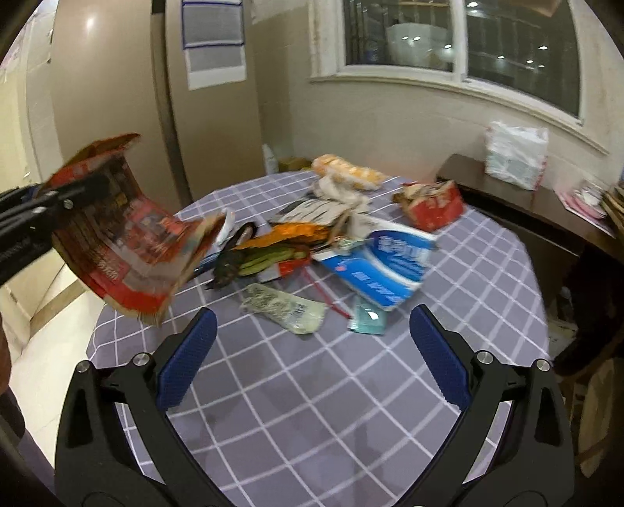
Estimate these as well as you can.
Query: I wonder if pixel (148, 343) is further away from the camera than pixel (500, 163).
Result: no
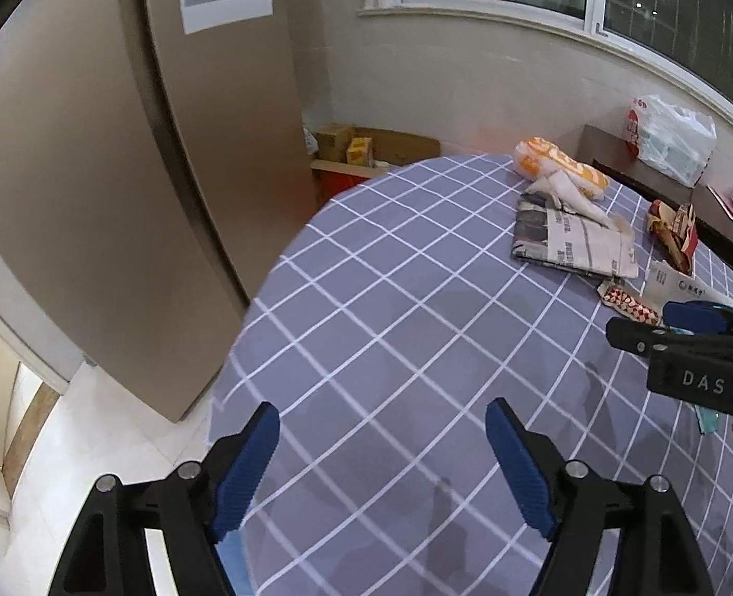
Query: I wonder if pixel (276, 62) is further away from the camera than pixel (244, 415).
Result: yes
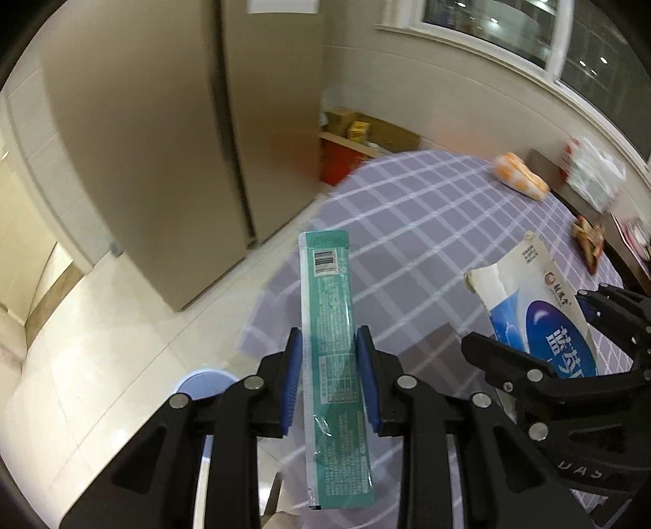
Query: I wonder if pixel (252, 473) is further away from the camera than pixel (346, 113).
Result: no
